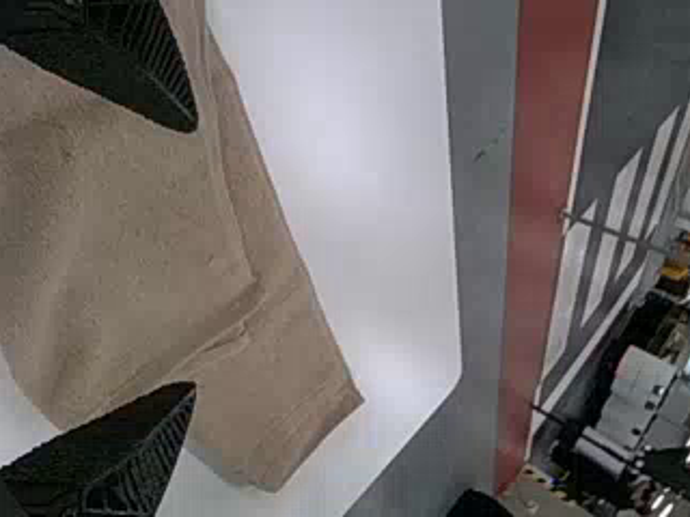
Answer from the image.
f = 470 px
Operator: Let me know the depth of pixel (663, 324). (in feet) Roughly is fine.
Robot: About 22ft
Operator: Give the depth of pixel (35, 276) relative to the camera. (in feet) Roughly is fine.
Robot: About 1ft
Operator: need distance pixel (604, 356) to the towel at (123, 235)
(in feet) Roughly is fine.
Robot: About 25ft
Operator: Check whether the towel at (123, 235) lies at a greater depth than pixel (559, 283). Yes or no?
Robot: No
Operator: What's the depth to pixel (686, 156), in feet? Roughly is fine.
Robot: About 17ft
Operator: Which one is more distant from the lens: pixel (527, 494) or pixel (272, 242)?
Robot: Pixel (527, 494)
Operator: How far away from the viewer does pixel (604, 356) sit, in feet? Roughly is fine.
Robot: About 22ft
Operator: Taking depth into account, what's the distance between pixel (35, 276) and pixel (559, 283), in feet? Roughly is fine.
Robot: About 13ft
